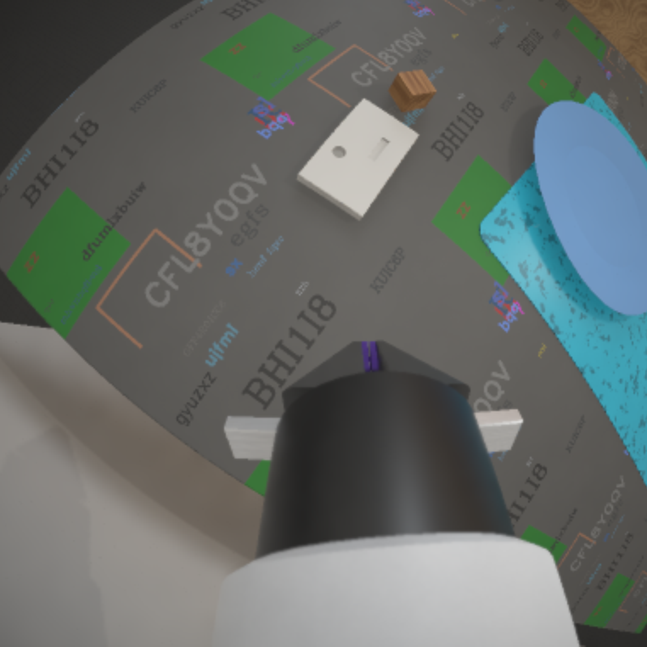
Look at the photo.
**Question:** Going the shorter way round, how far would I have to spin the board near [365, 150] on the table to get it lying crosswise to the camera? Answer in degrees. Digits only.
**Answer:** 58

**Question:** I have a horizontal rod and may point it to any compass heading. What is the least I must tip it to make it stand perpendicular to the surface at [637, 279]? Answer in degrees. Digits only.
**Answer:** 75

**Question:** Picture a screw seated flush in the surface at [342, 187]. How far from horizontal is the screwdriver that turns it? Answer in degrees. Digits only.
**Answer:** 90

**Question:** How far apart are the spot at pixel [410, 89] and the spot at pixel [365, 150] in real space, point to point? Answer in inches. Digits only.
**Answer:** 3

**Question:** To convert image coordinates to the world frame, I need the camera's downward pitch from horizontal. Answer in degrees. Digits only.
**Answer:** 80

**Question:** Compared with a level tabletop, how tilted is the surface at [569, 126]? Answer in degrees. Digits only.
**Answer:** 13

